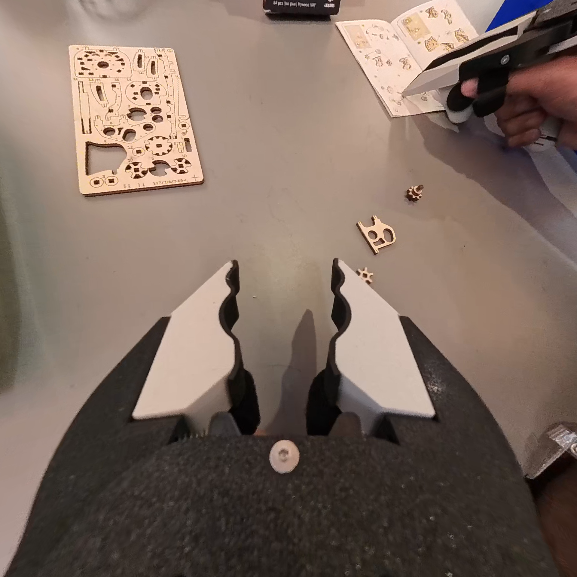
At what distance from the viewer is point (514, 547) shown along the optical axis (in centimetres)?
4.1

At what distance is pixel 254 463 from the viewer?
1.92 inches

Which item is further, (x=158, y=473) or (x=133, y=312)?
(x=133, y=312)

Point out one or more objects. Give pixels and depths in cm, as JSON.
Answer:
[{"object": "peg", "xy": [414, 193], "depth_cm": 23.4}]

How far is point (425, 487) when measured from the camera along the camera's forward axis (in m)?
0.05

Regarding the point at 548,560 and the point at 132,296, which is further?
the point at 132,296

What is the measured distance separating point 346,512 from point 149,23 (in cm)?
41.4

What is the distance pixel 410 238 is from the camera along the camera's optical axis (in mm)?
226

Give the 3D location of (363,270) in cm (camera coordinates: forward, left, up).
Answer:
(20.6, -6.4, 1.5)

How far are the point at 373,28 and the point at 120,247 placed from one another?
1.390ft

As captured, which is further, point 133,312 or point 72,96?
point 72,96

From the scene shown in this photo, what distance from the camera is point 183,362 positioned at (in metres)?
0.07

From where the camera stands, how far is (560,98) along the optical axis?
8.32 inches

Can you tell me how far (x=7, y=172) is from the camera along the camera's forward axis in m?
0.18

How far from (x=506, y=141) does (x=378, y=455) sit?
38.6 cm

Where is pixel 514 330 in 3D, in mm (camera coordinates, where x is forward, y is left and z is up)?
(213, -199, -37)

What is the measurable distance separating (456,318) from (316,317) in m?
0.12

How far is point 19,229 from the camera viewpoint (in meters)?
0.17
